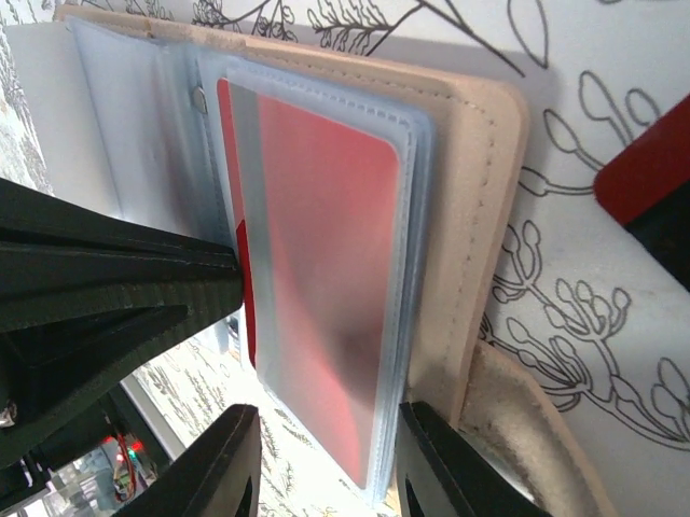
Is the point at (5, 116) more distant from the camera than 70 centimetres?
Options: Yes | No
No
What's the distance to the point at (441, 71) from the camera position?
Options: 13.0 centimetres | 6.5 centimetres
6.5 centimetres
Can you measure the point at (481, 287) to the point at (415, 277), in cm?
1.1 centimetres
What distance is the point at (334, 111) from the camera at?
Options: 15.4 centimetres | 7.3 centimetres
7.3 centimetres
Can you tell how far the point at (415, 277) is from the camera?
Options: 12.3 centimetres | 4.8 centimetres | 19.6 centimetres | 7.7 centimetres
7.7 centimetres
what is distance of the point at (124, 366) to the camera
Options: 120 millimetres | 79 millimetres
120 millimetres
